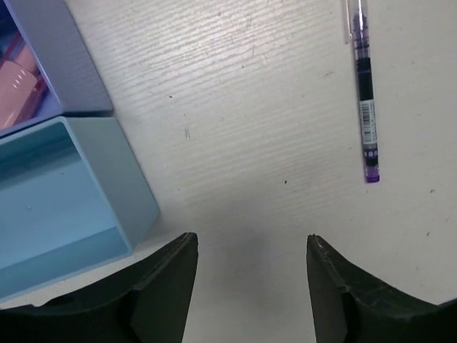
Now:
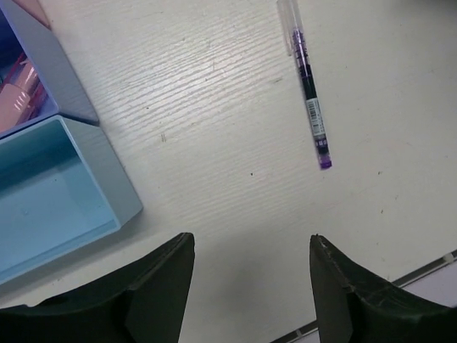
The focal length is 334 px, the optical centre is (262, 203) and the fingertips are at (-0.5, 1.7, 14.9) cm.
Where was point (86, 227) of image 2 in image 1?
[88, 232]
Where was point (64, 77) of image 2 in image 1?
[73, 59]
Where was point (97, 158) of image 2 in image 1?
[107, 163]
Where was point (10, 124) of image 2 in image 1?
[12, 110]
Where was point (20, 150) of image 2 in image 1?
[20, 147]
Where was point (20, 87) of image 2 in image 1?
[23, 65]
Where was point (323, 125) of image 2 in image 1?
[376, 132]
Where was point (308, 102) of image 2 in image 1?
[362, 104]
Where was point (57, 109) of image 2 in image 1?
[60, 108]
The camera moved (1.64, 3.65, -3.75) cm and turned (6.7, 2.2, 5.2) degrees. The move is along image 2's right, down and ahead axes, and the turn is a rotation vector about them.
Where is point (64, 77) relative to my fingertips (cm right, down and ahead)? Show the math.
Match in image 1: (73, 59)
Lens distortion: small
Corrected for the turn = (73, 59) rotated by (-6.7, -2.2, -5.2) degrees = (53, 118)
Shift in y = 118 - 77 = 41 px
Pixels from centre = 118 - 203 = -85 px
Depth = (focal length × move down - pixels from centre × move ahead) / shift = (334 × 3.65 - (-85) × (-3.75)) / 41 = (1219.1 - 318.75) / 41 = 900.35 / 41 = 22.0 cm
Right of the camera ≈ -13.2 cm
Down from the camera ≈ -8.4 cm
From the fingertips = (right, down, depth) - fingertips = (-13.2, -8.4, 22.0) - (-0.5, 1.7, 14.9) = (-12.7, -10.1, 7.1) cm
If I closed now, would that point be between the fingertips? no
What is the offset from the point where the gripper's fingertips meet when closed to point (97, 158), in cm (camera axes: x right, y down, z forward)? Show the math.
Match in image 1: (107, 163)
Lens distortion: small
Corrected for the turn = (107, 163) rotated by (-6.7, -2.2, -5.2) degrees = (91, 217)
Shift in y = 217 - 158 = 59 px
Pixels from centre = 217 - 203 = 14 px
Depth = (focal length × move down - pixels from centre × move ahead) / shift = (334 × 3.65 - 14 × (-3.75)) / 59 = (1219.1 - (-52.5)) / 59 = 1271.6 / 59 = 21.6 cm
Right of the camera = (x - centre x) × depth / focal length = (97 - 262) × 21.6 / 334 = -10.7 cm
Down from the camera = (y - centre y) × depth / focal length = (158 - 203) × 21.6 / 334 = -2.9 cm
From the fingertips = (right, down, depth) - fingertips = (-10.7, -2.9, 21.6) - (-0.5, 1.7, 14.9) = (-10.2, -4.6, 6.7) cm
If I closed now, would that point be between the fingertips? no
